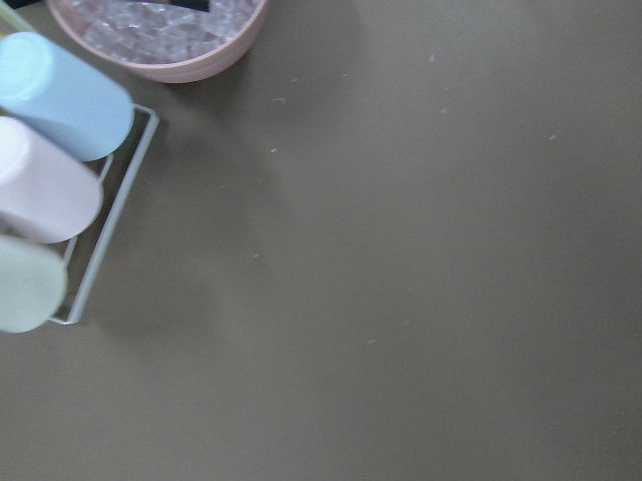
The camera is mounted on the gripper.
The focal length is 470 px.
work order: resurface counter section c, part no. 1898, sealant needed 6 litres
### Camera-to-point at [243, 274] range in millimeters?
454 mm.

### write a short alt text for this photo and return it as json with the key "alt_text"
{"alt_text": "three pastel cups in a wire rack beside a pink bowl of clear chunks on a grey-brown surface"}

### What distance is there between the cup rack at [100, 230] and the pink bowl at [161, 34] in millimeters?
193 mm.

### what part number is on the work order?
the part number is 1898.

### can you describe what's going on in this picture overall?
it's a mostly bare grey-brown surface with a few tiny pale specks on it. at the left edge, three pastel cups lie in a pale wire rack. a pink bowl full of clear, ice-like chunks is partly cut off at the top.

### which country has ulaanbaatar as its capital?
ulaanbaatar is the capital of mongolia.

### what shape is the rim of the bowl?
the rim is round, though part of it is out of the frame.

